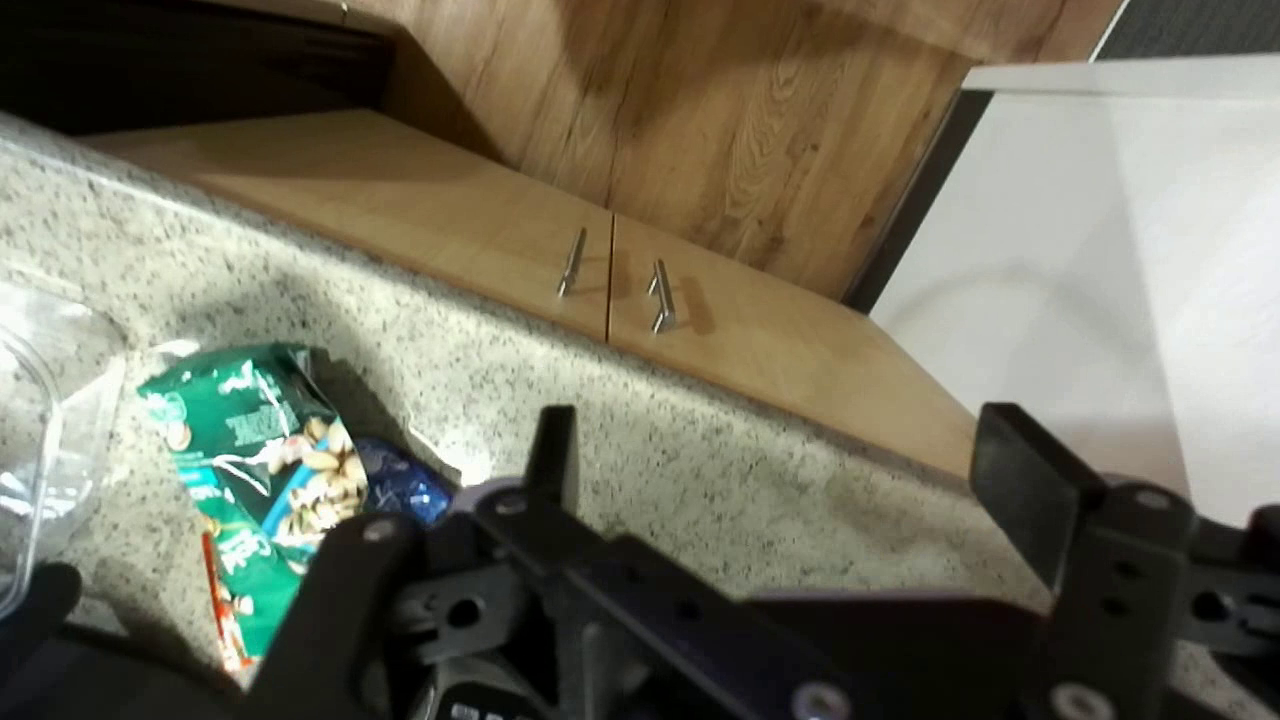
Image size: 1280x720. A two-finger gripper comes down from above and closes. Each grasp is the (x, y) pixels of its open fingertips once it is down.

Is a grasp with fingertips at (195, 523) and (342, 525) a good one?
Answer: Yes

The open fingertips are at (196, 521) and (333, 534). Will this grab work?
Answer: Yes

